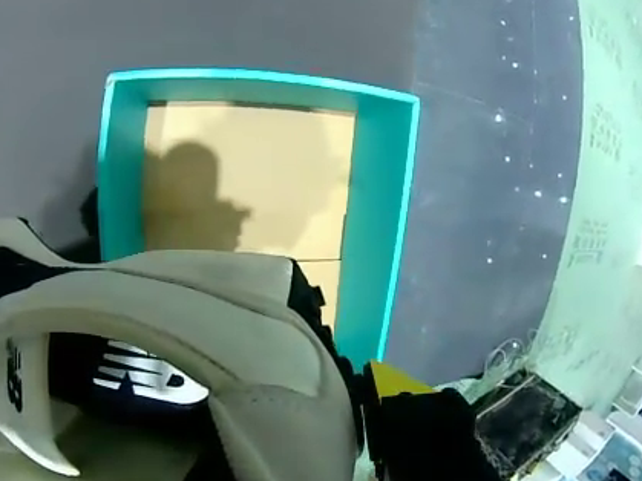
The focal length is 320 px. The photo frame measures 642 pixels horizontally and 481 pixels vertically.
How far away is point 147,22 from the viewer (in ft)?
1.00

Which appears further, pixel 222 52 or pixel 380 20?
pixel 380 20

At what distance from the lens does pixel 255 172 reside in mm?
402

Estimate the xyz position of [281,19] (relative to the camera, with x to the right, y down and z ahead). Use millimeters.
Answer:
(-57, -294, 358)

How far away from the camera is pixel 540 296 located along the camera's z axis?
5.733 ft

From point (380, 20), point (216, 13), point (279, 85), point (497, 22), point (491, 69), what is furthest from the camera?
point (491, 69)

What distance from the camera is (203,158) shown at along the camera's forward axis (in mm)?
378

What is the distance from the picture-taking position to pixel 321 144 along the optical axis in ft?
1.37

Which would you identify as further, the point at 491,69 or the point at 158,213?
the point at 491,69

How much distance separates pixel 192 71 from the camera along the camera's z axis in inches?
9.15

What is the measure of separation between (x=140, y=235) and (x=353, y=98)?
0.990 ft

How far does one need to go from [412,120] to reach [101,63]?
392mm

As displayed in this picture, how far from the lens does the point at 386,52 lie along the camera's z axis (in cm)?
41.1

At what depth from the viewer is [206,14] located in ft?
1.07

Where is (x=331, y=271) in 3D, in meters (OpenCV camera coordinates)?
(0.015, 0.045, 0.471)

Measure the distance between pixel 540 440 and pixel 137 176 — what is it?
2.43 m

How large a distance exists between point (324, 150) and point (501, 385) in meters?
2.40

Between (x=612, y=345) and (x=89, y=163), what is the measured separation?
181.20 inches

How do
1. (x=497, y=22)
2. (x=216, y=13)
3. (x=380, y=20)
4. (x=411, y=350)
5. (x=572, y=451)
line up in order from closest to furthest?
(x=216, y=13) < (x=380, y=20) < (x=497, y=22) < (x=411, y=350) < (x=572, y=451)

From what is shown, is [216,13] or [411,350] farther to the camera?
[411,350]

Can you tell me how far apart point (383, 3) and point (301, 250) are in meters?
0.39

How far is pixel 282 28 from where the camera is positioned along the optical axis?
1.191 feet

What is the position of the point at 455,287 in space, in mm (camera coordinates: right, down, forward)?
(581, 202, 1312)
